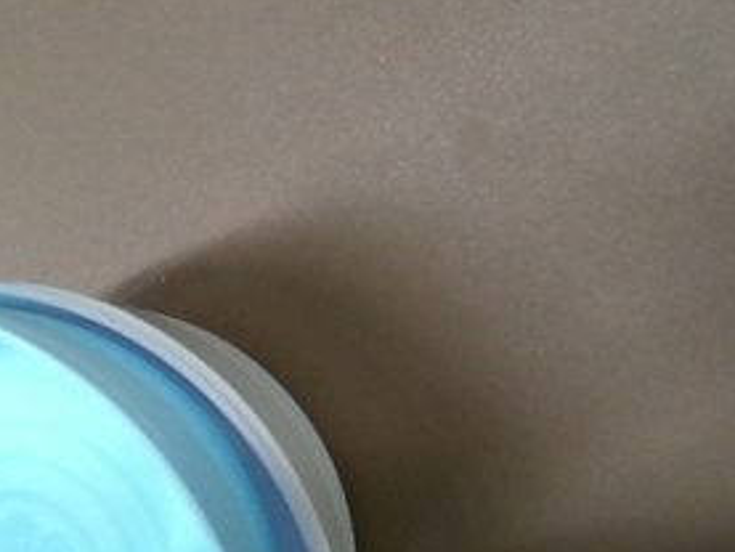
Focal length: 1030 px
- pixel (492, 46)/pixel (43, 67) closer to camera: pixel (492, 46)
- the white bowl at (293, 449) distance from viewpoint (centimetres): 17.1
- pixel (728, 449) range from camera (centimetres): 17.3
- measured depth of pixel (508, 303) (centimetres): 18.5
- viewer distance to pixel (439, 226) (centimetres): 18.8
